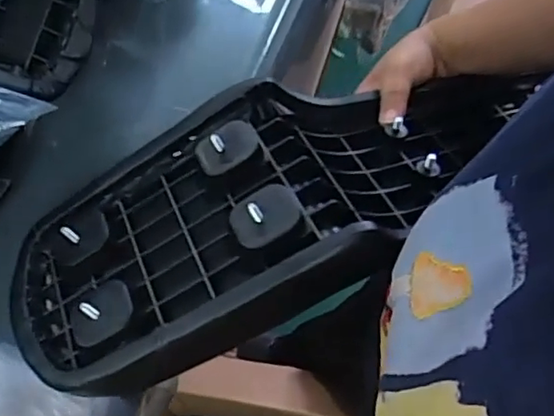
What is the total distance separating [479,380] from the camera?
272 millimetres

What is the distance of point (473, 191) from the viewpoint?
32.1 cm

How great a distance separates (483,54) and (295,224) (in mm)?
273

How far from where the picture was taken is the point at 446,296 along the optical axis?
1.029ft

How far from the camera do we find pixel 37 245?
49.1 centimetres

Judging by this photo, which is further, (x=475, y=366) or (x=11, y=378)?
(x=11, y=378)

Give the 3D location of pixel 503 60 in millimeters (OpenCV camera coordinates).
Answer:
(204, -133, 570)

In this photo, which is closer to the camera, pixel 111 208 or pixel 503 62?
pixel 111 208

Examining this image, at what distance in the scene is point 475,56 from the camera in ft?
1.869

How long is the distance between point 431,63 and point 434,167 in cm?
11.7

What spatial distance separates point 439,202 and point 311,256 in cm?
9.5

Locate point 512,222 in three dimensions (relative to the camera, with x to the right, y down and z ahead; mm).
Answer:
(114, 8, 299)

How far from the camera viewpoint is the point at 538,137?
306 mm

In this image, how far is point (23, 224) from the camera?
1.953 feet

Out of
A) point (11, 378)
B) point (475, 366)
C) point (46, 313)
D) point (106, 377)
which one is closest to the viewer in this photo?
point (475, 366)

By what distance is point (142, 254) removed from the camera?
460 mm

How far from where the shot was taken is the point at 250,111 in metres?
0.509

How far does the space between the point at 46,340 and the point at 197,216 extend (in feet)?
0.497

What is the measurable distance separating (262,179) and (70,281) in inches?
7.15

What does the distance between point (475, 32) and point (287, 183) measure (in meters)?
0.239

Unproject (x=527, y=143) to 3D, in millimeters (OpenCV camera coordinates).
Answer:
(123, -31, 309)

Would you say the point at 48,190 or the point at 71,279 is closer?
the point at 71,279

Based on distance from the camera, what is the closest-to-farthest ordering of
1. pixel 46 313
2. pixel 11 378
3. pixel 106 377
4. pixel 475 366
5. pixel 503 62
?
pixel 475 366 → pixel 106 377 → pixel 46 313 → pixel 11 378 → pixel 503 62
